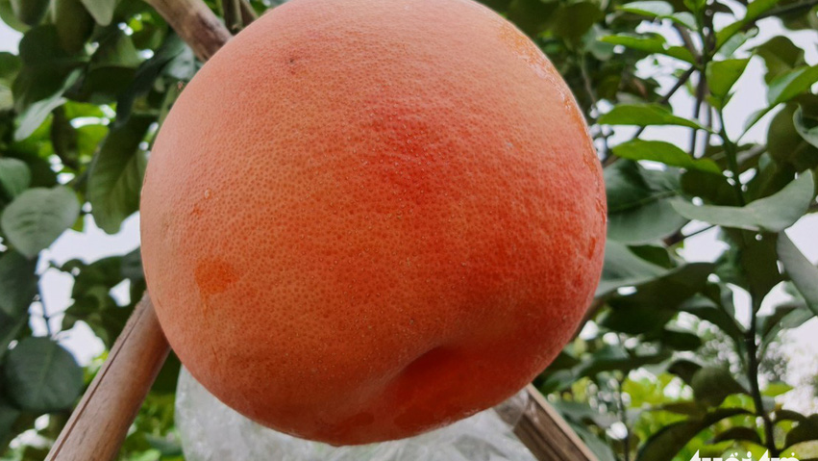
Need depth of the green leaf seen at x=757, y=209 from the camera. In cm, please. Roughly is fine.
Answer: 70
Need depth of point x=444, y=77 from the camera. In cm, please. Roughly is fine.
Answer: 57
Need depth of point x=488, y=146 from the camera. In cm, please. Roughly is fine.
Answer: 56
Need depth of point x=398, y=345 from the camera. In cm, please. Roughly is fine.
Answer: 55
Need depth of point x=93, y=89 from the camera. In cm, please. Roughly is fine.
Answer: 98
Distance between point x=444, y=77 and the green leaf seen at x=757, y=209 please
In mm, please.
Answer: 262
